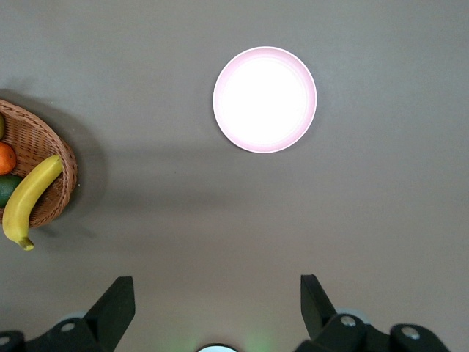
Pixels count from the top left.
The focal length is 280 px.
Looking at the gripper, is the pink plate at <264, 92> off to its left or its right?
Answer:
right
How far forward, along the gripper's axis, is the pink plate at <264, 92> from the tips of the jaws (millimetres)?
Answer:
405 mm
